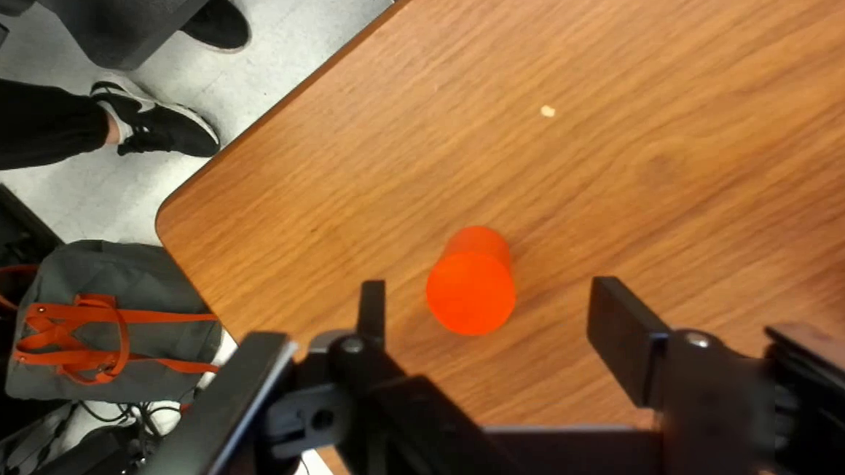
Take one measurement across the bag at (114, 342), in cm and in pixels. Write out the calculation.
Real span ≈ 29.6 cm
Edges: (112, 401), (119, 244)
Span in the image = √((119 − 112)² + (401 − 244)²) = 157 px
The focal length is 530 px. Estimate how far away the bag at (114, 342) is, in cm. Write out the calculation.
Distance from the camera = focal length × real span ÷ span in the image = 530 × 29.6 ÷ 157 = 99.9 cm
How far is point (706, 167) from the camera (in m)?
0.217
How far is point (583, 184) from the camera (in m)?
0.229
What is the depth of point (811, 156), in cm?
20.9
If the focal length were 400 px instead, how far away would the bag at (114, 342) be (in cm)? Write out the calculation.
Distance from the camera = focal length × real span ÷ span in the image = 400 × 29.6 ÷ 157 = 75.4 cm
